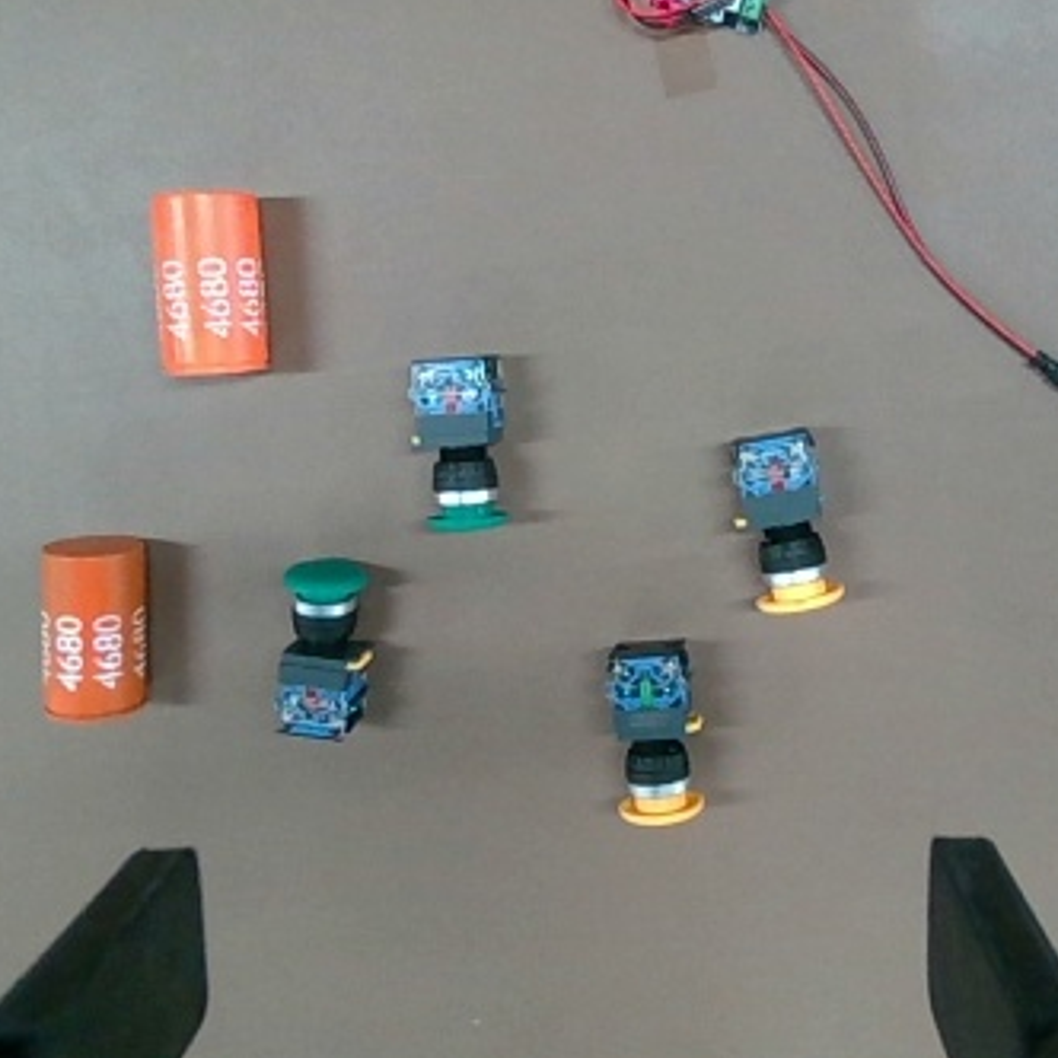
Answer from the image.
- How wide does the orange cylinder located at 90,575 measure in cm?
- 4.4 cm.
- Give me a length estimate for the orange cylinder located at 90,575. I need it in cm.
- 8.4 cm.
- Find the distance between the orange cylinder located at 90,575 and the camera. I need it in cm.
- 56.5 cm.
